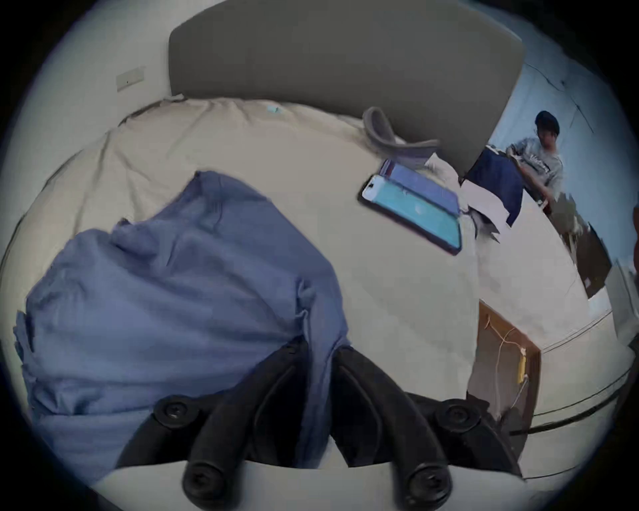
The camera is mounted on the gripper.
What's the z-distance of pixel (367, 181) from the camera in cm? No need to be exact. Just the number.
Answer:
26
Tell me how far into the scene pixel (453, 136) sits, measured from the camera. Report lengths in cm. No need to be exact. Just the number.
Answer:
34
Depth reading at pixel (194, 293) in cm? No need to be exact. Just the number.
Answer:
12
